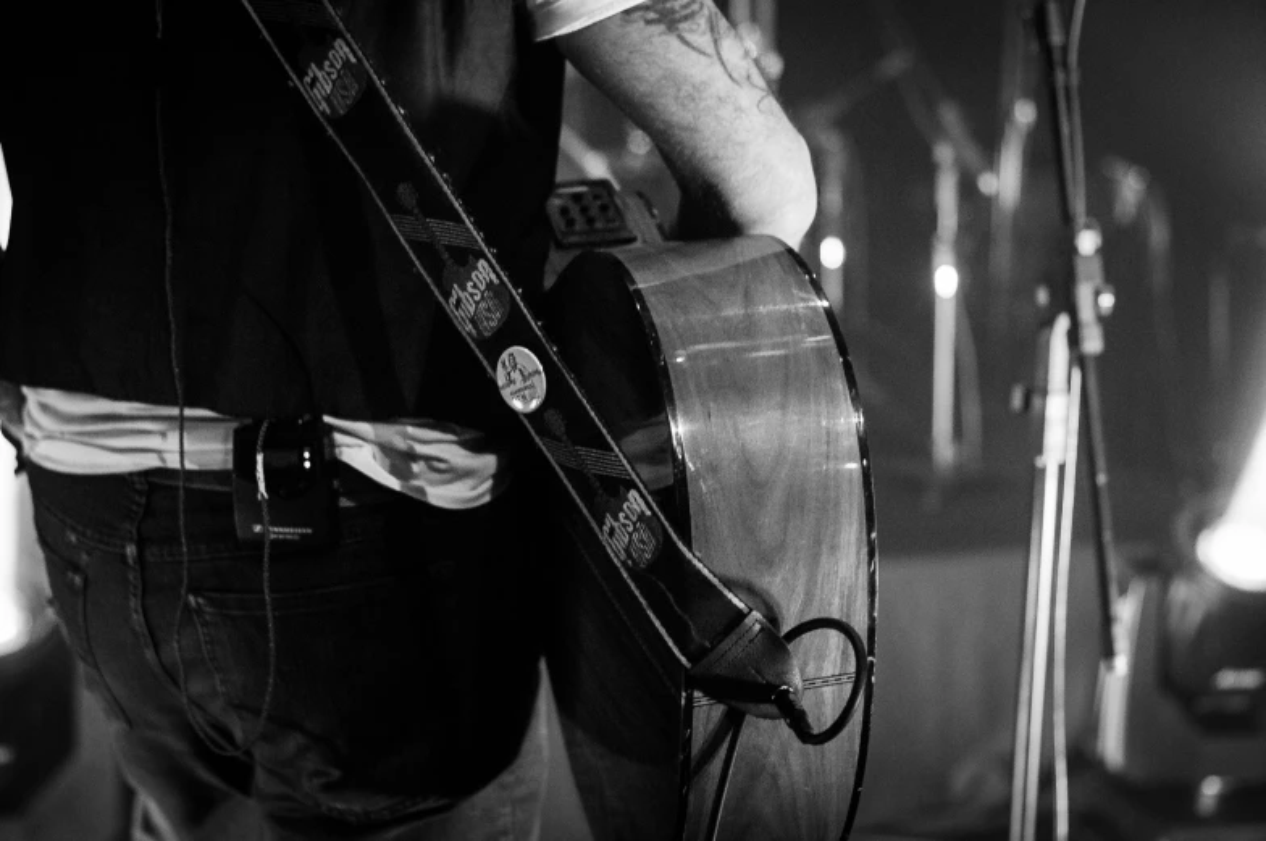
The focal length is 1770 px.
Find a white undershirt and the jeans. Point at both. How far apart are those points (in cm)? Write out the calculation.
White undershirt: at (207, 446), depth ≈ 116.5 cm
Jeans: at (330, 654), depth ≈ 118.0 cm
Offset in the image plane ≈ 16.0 cm
Depth offset = 118.0 - 116.5 = 1.5 cm
Straight-line distance = √(offset in the image plane² + depth offset²) = √(16.0² + 1.5²) = 16.1 cm
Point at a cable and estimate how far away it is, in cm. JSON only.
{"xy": [180, 472], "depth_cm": 116.6}
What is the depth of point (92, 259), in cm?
116.5
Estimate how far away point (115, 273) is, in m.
1.161
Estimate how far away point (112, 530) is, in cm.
119.4
